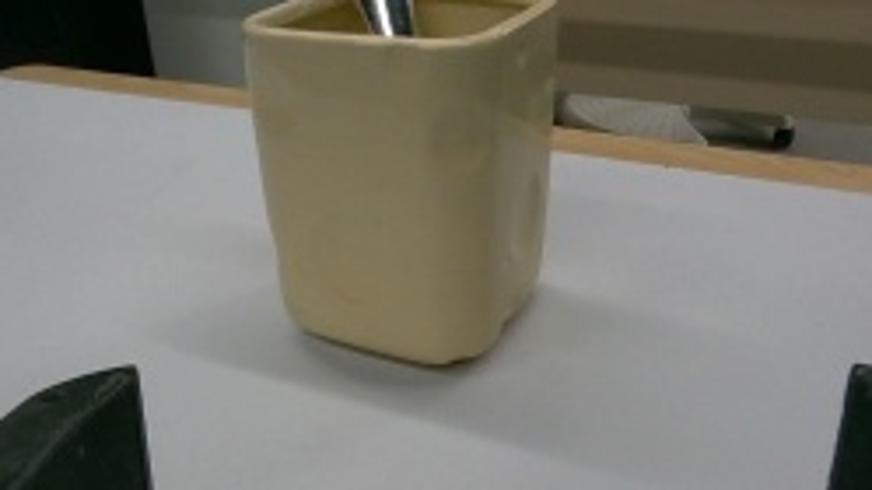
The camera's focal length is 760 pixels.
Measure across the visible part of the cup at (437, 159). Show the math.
Real size ≈ 9.4 cm
Edges: (260, 159), (548, 159)
Size in pixels = 548 − 260 = 288 px
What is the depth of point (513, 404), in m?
0.24
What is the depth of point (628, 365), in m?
0.26
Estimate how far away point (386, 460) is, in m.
0.23
